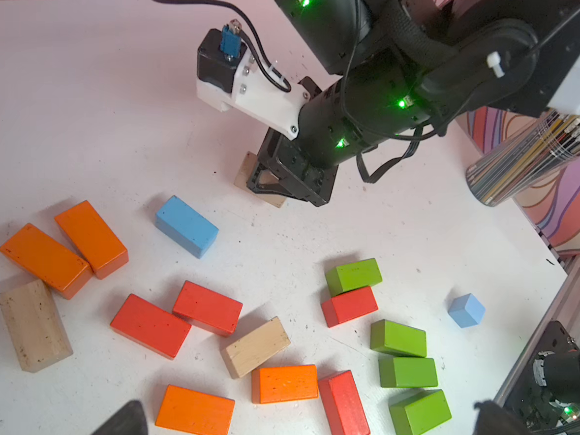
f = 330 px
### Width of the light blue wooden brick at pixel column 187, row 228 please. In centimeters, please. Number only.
3.6

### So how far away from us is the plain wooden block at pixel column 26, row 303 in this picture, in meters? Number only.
0.256

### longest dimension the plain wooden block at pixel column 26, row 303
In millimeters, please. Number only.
62

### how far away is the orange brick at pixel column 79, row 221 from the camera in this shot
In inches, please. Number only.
11.7

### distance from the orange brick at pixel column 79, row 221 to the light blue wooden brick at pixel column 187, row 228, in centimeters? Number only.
9.3

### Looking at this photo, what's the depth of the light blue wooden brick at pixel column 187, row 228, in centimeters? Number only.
33.8

